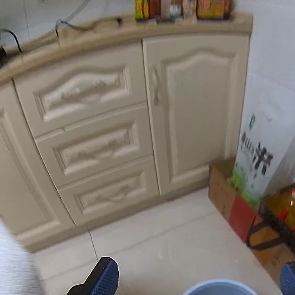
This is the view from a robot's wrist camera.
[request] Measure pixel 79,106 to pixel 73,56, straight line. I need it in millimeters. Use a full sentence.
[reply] The estimated distance from pixel 73,56 to pixel 79,106 is 172mm.
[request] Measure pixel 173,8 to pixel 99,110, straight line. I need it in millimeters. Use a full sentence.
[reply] The estimated distance from pixel 99,110 to pixel 173,8 is 489mm.
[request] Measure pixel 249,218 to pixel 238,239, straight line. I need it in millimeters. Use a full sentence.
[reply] The estimated distance from pixel 238,239 to pixel 249,218 is 151mm.
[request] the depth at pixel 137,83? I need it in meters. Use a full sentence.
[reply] In camera coordinates, pixel 137,83 has a depth of 0.817m.
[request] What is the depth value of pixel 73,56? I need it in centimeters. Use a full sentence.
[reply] The depth of pixel 73,56 is 69.0cm.
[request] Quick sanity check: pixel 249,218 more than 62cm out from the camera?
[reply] yep
